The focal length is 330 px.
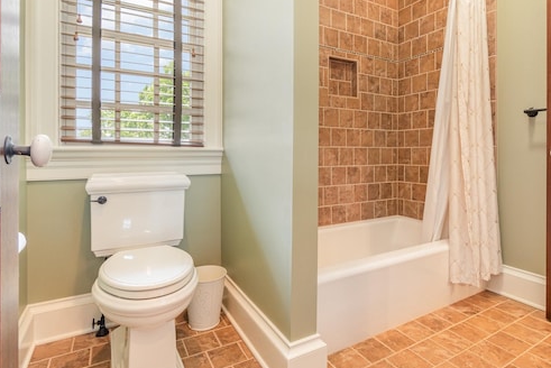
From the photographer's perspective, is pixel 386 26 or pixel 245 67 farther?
pixel 386 26

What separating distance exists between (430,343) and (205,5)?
7.50 ft

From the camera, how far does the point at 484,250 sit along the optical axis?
196cm

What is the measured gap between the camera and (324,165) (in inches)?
101

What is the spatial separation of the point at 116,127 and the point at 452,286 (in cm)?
222

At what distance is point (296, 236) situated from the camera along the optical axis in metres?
1.35

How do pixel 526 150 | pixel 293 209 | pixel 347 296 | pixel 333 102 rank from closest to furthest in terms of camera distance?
pixel 293 209
pixel 347 296
pixel 526 150
pixel 333 102

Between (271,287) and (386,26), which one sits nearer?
(271,287)

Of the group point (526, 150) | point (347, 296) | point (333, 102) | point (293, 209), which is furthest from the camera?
point (333, 102)

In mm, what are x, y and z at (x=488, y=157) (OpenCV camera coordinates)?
(1360, -169, 1982)

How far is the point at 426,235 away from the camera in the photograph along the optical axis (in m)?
2.16

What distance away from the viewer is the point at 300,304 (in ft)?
4.52

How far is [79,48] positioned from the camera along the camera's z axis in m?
1.77

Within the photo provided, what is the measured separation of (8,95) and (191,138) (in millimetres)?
1484

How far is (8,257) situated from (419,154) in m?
2.67

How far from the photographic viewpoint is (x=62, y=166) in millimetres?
1748

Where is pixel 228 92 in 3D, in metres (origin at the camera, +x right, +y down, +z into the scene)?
(-0.28, -0.56, 1.99)

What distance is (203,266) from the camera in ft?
6.82

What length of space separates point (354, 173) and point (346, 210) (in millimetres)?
314

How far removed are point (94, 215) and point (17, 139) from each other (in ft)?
3.58

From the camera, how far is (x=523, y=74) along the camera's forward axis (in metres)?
1.93

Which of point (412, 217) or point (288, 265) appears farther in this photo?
point (412, 217)

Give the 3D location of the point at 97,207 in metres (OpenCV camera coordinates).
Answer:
(-0.86, 0.11, 1.67)
